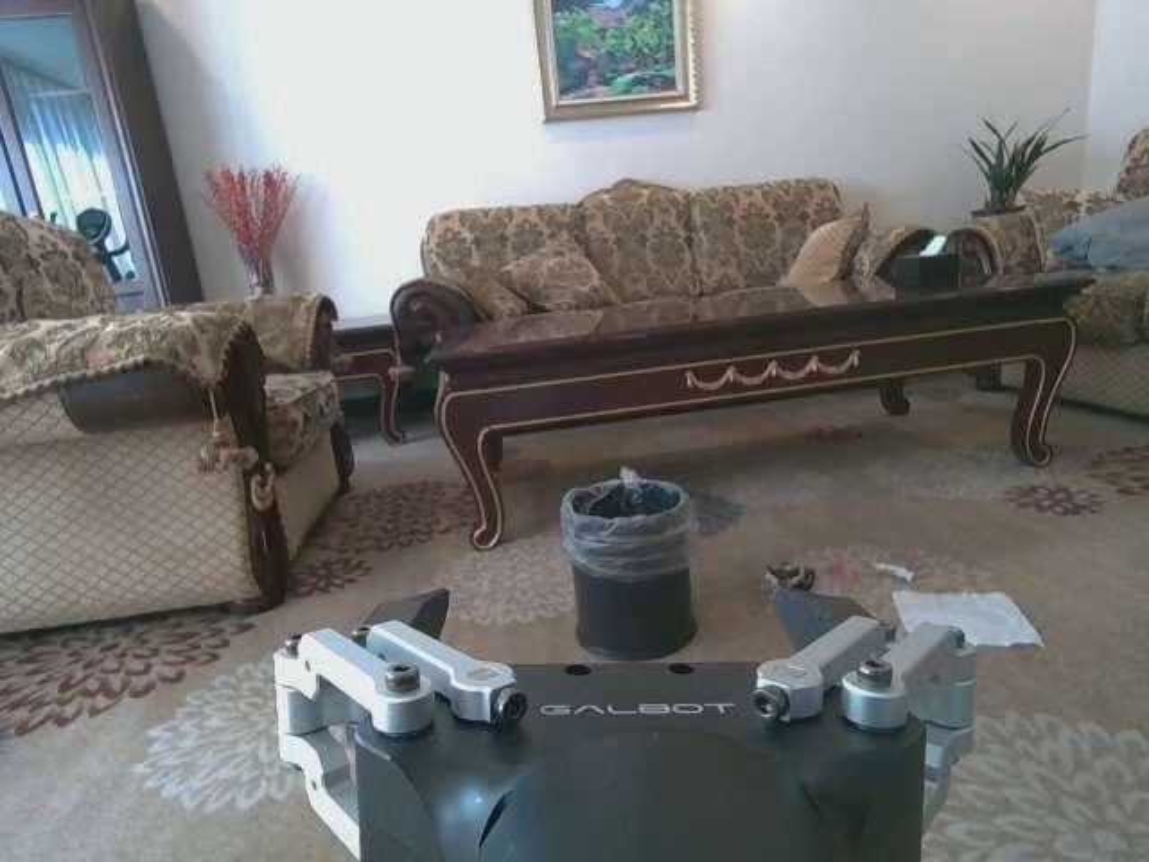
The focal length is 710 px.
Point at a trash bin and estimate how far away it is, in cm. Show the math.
Pixel: (629, 528)
Edges: (572, 572), (688, 559)
Span in the image = √((688 - 572)² + (572 - 559)²) = 117 px
Real span ≈ 20.2 cm
Distance from the camera = focal length · real span / span in the image = 710 · 20.2 / 117 = 122.6 cm
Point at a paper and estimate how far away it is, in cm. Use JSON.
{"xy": [991, 620], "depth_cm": 123.8}
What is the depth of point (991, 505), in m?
1.717
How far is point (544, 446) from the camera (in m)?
2.712
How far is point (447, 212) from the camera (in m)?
3.322
